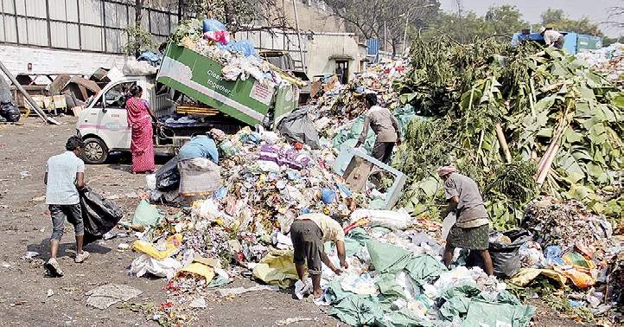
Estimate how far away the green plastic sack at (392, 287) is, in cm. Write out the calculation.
Edge pixels: (378, 275), (406, 298)
True size ≈ 36.8 cm
Size in the image = sqrt((406 - 378)^2 + (298 - 275)^2) = 36 px
Focal length ≈ 580 px
Distance from the camera = focal length * true size / size in the image = 580 * 36.8 / 36 = 592.9 cm
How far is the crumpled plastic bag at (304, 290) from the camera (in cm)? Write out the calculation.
Edge pixels: (300, 280), (300, 300)
True size ≈ 20.5 cm
Size in the image = 300 - 280 = 20 px
Distance from the camera = focal length * true size / size in the image = 580 * 20.5 / 20 = 594.5 cm
